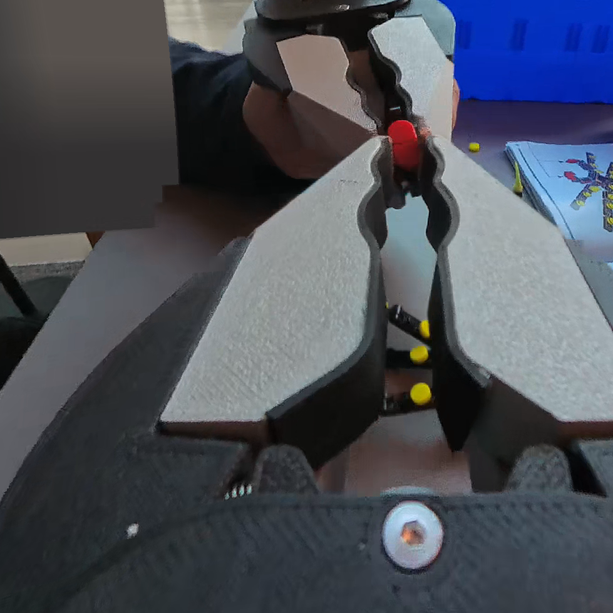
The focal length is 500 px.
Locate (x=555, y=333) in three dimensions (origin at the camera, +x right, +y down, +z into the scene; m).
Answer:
(0.038, 0.004, 0.073)

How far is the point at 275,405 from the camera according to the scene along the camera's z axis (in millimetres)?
73

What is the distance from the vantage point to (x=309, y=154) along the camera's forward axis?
0.878 ft

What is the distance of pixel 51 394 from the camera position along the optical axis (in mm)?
267

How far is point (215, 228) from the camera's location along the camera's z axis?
0.336m

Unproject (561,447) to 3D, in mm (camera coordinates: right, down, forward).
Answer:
(32, 17, 63)

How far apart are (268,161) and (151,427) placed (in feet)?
0.882

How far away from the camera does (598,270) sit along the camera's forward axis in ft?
0.264

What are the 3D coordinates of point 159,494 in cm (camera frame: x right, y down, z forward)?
(-1.5, 1.9, 6.7)

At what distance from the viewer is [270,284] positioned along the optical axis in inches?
3.50

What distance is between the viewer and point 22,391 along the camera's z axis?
270 mm

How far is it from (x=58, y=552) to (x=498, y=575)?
0.044 metres

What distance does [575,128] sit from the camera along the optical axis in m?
0.370

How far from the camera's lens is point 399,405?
213mm
